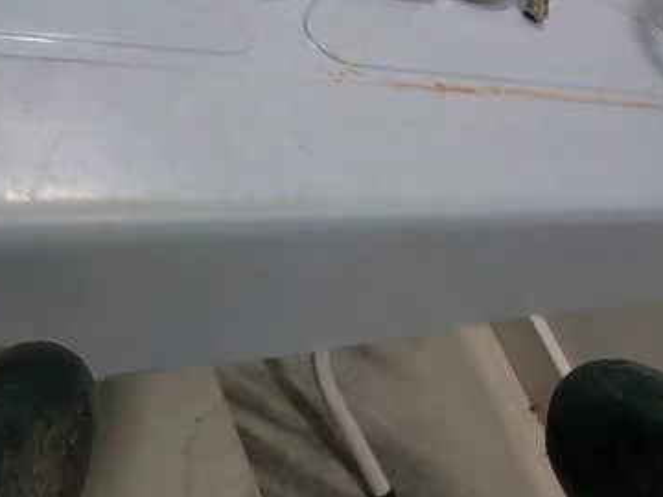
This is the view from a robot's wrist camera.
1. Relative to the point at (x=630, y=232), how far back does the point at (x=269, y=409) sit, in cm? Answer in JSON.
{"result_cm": 79.6}
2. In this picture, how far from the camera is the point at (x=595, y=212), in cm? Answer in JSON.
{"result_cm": 15.9}
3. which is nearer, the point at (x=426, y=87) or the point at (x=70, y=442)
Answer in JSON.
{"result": "point at (x=70, y=442)"}
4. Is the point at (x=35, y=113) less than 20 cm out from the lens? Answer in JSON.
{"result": true}
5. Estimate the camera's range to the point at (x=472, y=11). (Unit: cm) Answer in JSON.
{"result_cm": 19.1}
